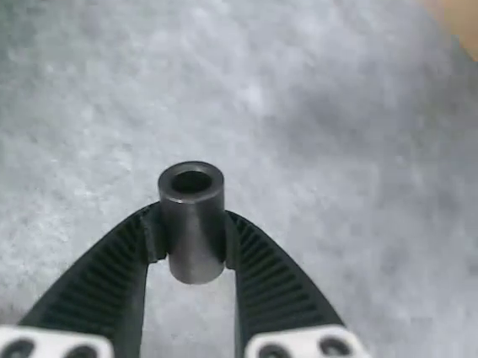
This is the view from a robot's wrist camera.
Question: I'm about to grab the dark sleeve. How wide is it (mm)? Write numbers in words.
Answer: nineteen millimetres

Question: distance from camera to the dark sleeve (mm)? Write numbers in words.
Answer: one hundred thirteen millimetres

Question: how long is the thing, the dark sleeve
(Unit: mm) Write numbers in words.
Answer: forty-one millimetres

